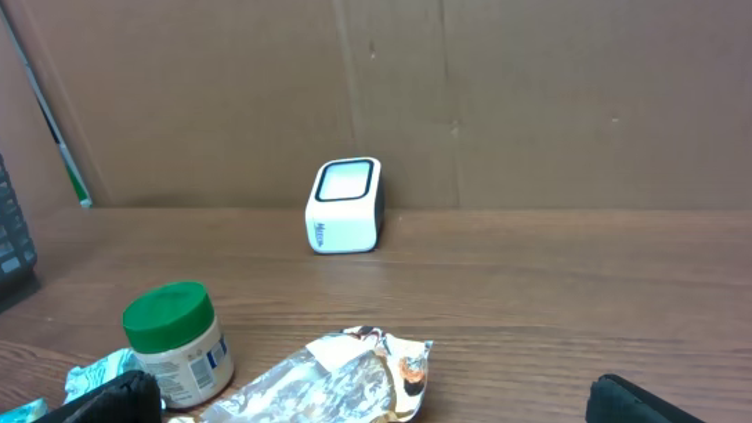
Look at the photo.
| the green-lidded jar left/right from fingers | Left by 15cm. |
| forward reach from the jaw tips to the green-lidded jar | 19cm. |
